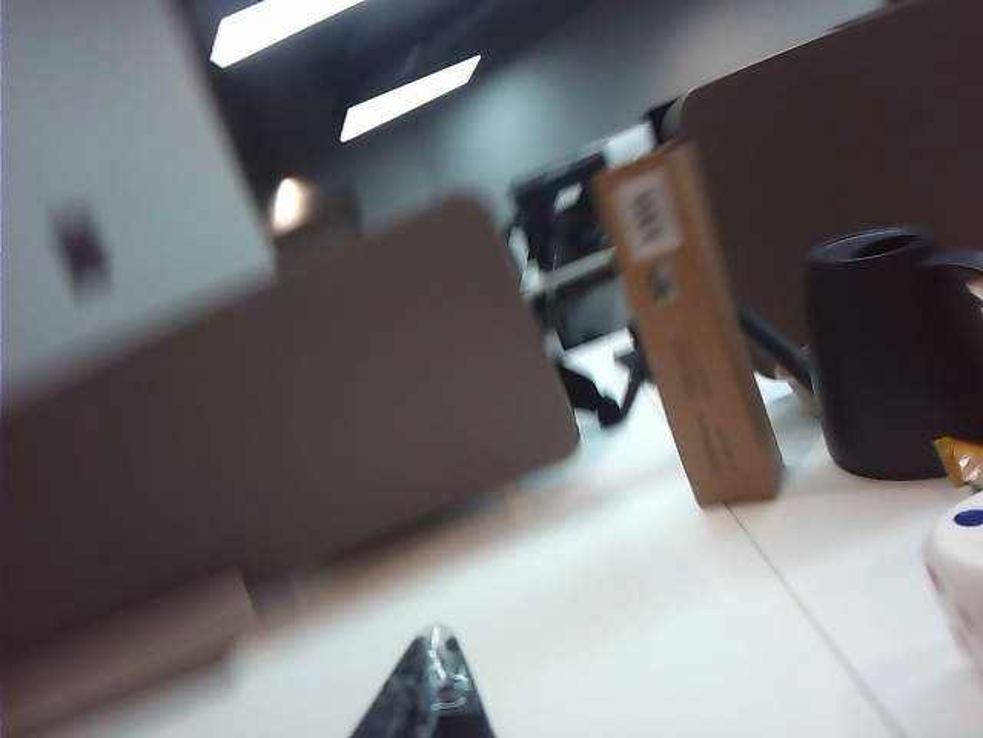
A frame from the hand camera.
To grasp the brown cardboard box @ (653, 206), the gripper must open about 7.8 centimeters.
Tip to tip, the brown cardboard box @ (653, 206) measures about 29.3 centimeters.
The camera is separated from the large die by 30.3 centimeters.
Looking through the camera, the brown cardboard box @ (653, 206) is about 54.6 centimeters away.
